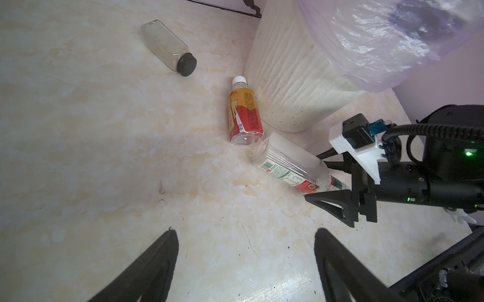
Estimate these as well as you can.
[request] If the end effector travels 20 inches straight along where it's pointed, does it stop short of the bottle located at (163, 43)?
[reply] Nope
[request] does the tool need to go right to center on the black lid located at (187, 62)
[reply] Nope
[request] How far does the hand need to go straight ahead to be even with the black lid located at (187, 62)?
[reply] 29.9 centimetres
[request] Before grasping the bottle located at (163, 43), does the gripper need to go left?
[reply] Yep
